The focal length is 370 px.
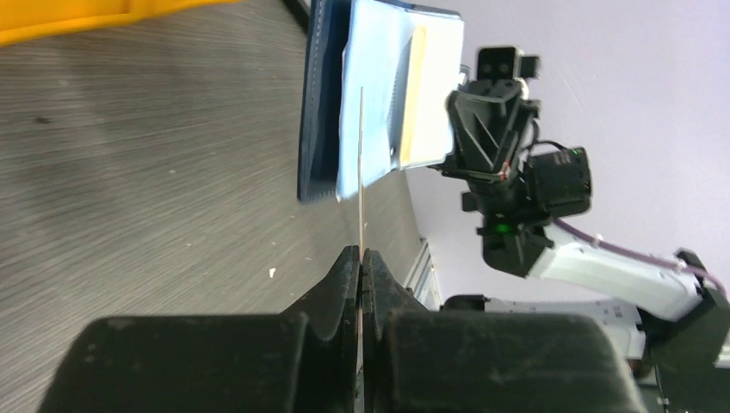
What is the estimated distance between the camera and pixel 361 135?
0.672ft

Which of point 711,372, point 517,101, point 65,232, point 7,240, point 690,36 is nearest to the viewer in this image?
point 7,240

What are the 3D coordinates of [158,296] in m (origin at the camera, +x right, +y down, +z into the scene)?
(-0.133, 0.057, 0.238)

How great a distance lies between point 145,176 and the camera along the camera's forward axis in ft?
0.792

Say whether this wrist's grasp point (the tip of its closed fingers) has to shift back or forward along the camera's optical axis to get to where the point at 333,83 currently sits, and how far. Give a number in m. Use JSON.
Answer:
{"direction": "forward", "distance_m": 0.034}

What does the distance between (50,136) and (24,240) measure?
0.055 meters

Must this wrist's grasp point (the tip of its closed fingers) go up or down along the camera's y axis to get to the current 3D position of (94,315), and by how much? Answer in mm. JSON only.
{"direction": "down", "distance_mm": 41}

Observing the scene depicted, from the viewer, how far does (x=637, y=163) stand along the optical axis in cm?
69.9

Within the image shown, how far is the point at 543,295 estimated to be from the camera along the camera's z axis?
83.8 centimetres

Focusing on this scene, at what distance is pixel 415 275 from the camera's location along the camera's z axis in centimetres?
77.4

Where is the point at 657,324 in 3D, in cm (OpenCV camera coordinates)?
(36.2, 14.5, 45.5)

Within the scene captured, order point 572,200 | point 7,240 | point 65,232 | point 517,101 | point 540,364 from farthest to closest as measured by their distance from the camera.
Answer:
point 572,200 → point 517,101 → point 65,232 → point 7,240 → point 540,364

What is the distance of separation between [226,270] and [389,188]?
0.441m

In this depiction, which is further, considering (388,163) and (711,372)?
(711,372)

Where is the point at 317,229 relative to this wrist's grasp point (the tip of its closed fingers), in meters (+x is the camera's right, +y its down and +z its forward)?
(-0.052, 0.007, 0.284)

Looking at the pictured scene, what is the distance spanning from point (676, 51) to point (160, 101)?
2.610 ft

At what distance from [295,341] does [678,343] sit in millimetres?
569

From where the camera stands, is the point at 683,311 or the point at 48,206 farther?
the point at 683,311

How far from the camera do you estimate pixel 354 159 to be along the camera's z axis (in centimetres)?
20.0

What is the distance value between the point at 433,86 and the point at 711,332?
17.47 inches

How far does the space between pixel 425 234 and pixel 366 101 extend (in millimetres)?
707

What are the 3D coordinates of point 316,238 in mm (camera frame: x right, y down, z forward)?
(-56, 36, 430)

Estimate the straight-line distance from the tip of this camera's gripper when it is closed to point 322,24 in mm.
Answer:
105

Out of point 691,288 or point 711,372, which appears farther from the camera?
point 711,372

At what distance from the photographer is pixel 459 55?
0.872ft

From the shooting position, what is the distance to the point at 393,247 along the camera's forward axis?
0.672 m

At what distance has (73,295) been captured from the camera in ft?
0.634
